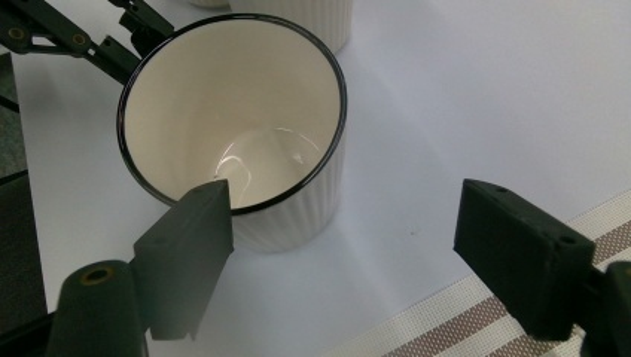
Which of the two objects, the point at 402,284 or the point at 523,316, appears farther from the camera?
the point at 402,284

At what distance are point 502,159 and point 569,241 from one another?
16.3 centimetres

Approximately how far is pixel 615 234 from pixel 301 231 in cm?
18.5

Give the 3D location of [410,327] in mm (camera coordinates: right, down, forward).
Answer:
(52, 82, 176)

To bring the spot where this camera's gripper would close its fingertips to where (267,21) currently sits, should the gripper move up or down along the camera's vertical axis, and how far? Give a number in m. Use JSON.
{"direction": "up", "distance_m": 0.072}

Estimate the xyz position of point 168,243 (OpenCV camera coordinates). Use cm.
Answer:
(-2.9, 1.3, 6.5)

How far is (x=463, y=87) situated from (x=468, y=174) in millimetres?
69

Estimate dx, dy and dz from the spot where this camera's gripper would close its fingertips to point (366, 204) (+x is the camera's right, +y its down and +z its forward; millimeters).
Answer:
(24, 10, 91)

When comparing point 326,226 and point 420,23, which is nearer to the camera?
point 326,226

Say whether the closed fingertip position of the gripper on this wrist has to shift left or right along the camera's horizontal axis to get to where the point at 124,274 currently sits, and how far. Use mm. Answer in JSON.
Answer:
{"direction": "left", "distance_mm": 45}

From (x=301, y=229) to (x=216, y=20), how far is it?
100 mm

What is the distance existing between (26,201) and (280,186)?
257mm

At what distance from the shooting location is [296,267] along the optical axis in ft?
0.63

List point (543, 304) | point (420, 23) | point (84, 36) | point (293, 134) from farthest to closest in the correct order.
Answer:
point (420, 23) → point (293, 134) → point (84, 36) → point (543, 304)

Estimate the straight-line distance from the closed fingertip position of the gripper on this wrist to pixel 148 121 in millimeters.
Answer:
88

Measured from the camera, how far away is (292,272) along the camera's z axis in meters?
0.19

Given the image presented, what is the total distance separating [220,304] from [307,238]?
63 mm

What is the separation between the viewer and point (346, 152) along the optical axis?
217 millimetres

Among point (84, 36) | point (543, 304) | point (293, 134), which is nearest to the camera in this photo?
point (543, 304)

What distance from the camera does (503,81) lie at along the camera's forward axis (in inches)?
9.15

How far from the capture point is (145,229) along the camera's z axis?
20.5 cm

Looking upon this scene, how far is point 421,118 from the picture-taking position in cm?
22.4

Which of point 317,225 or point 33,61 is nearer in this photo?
point 317,225

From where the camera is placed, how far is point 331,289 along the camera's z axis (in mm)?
186

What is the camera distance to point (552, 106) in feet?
0.73

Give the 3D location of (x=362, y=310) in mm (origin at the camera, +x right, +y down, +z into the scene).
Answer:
(27, 74, 181)

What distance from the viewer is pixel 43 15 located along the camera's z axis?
0.492ft
